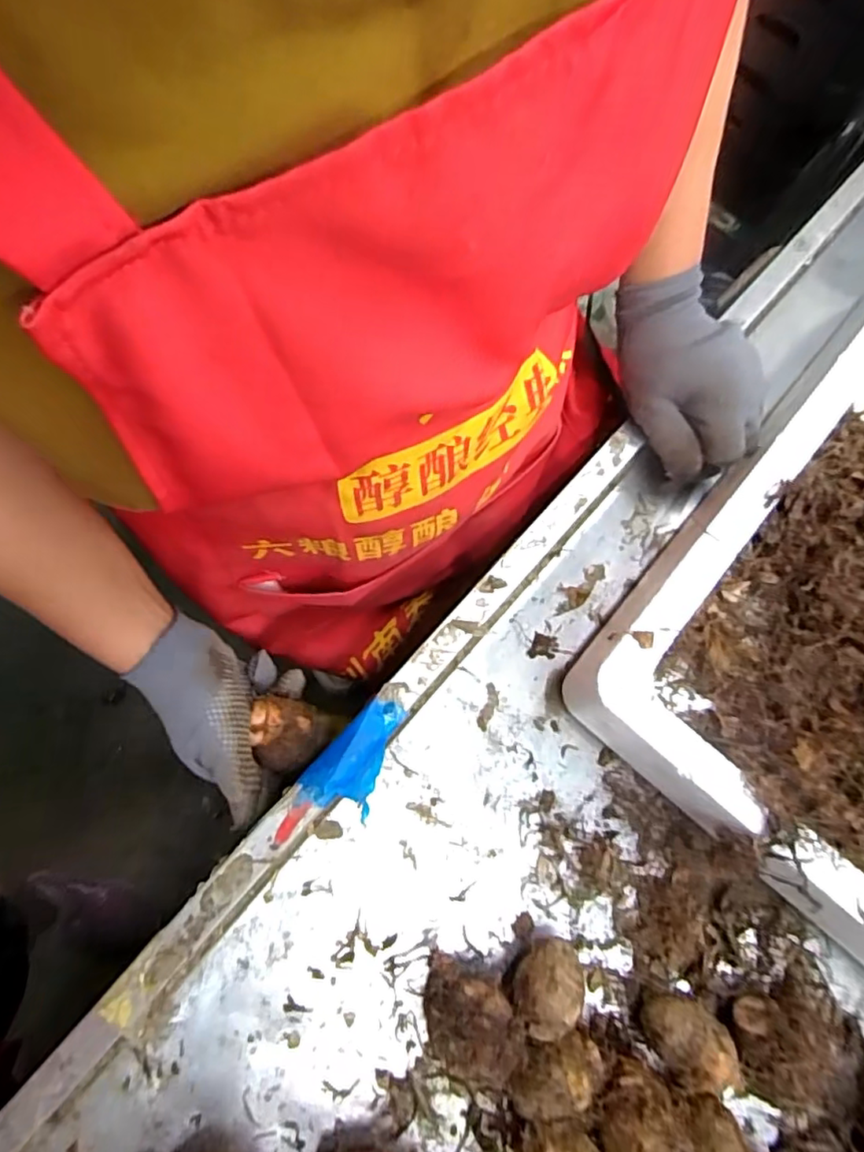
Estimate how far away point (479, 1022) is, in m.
0.297
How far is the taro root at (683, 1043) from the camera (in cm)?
32.3
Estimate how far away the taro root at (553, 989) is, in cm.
32.9
